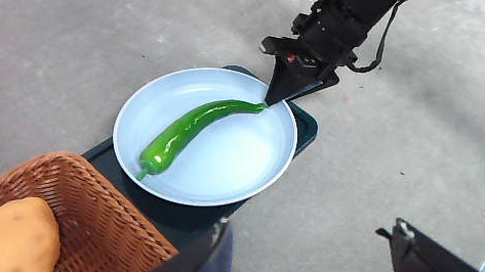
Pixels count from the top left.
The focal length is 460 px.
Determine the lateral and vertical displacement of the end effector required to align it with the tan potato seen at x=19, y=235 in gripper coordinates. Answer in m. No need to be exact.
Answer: Aligning the claw with the tan potato seen at x=19, y=235 in the gripper frame takes 0.23 m left and 0.13 m down.
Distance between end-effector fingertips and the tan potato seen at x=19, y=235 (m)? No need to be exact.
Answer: Around 0.34 m to the tan potato seen at x=19, y=235.
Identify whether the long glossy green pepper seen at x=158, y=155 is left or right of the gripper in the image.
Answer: For the long glossy green pepper seen at x=158, y=155, it's left.
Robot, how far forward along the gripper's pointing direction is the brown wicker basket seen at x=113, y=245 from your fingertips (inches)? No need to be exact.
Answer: I'd say 10 in.
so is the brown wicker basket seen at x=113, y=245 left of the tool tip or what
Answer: Yes.
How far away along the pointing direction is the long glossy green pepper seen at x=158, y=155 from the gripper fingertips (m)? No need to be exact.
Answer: About 0.35 m, forward only.
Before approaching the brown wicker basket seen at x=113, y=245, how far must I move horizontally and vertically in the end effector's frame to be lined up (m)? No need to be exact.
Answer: The alignment correction needed for the brown wicker basket seen at x=113, y=245 in gripper coordinates is 0.18 m left and 0.17 m down.
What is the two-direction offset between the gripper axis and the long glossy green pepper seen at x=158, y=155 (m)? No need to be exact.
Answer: To center the long glossy green pepper seen at x=158, y=155 on the tool axis, the gripper moves 0.16 m left and 0.12 m down.
